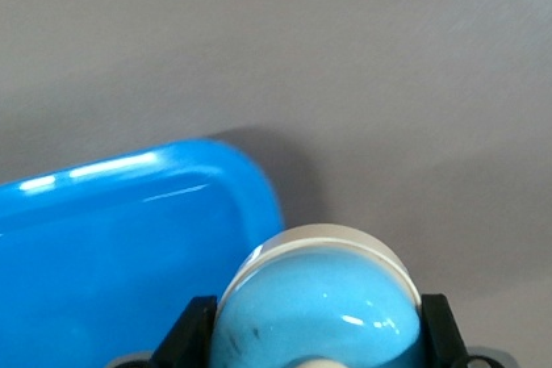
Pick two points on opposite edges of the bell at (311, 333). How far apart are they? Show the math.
Real size ≈ 5.3 cm
Opposite edges: (213, 333), (421, 333)
Size in the image = 421 − 213 = 208 px
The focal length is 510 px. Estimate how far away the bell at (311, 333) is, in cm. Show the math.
Distance from the camera = focal length × real size / size in the image = 510 × 5.3 / 208 = 13.0 cm
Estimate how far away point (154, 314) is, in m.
0.251
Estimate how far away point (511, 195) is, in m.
0.243
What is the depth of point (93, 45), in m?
0.247
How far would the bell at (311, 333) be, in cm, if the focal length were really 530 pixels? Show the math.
Distance from the camera = focal length × real size / size in the image = 530 × 5.3 / 208 = 13.5 cm
